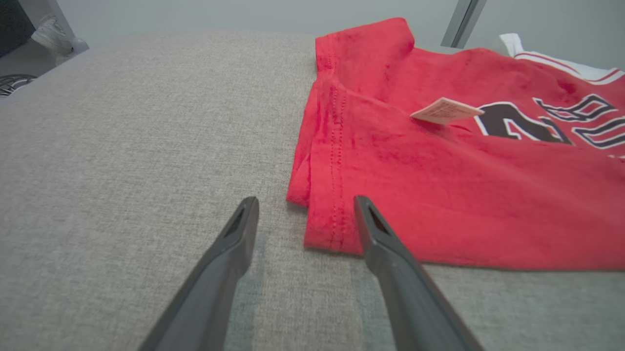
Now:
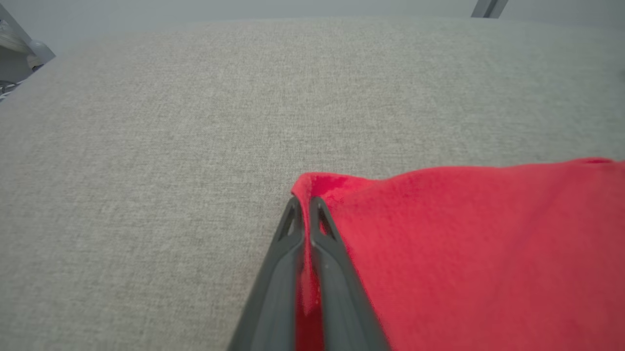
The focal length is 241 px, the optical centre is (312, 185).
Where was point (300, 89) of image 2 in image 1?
[297, 58]
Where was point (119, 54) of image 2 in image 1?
[172, 36]
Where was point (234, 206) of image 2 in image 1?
[252, 99]
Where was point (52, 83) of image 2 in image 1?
[122, 45]
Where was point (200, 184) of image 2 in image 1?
[231, 89]
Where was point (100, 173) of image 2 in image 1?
[166, 83]
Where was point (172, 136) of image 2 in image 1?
[213, 71]
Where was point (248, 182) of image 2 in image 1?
[261, 90]
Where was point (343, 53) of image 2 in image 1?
hidden
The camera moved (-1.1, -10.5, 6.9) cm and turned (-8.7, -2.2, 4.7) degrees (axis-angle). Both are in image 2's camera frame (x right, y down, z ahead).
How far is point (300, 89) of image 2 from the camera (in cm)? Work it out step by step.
Same point in image 1: (297, 58)
Lens distortion: small
With the camera's turn undone = (297, 58) rotated by (8.7, 2.2, -4.7) degrees = (292, 9)
Shift in y = 9 - 89 = -80 px
Pixels from centre = 9 - 185 = -176 px
Depth = (focal length · move down - pixels from centre · move ahead) / shift = (241 · (-10.5) - (-176) · 6.9) / (-80) = (-2530.5 - (-1214.4)) / (-80) = -1316.1 / (-80) = 16.5 cm
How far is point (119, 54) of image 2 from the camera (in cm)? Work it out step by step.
Same point in image 1: (172, 36)
Lens distortion: too large to triangulate
Depth ≈ 21.4 cm
